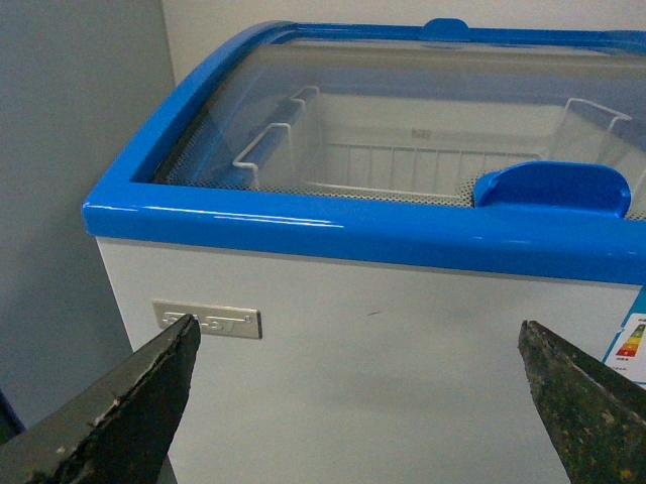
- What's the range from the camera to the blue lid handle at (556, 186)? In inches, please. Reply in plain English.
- The depth of the blue lid handle at (556, 186) is 8.8 inches.
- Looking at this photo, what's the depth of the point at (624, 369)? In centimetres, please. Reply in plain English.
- The point at (624, 369) lies at roughly 24.4 centimetres from the camera.
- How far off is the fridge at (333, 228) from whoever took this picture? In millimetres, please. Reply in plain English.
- The fridge at (333, 228) sits 214 millimetres from the camera.
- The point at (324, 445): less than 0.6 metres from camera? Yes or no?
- Yes
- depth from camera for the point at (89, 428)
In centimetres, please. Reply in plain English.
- The distance from the camera to the point at (89, 428) is 6.2 centimetres.
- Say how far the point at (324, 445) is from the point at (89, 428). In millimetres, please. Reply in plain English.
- The vector from the point at (324, 445) to the point at (89, 428) has a length of 286 millimetres.
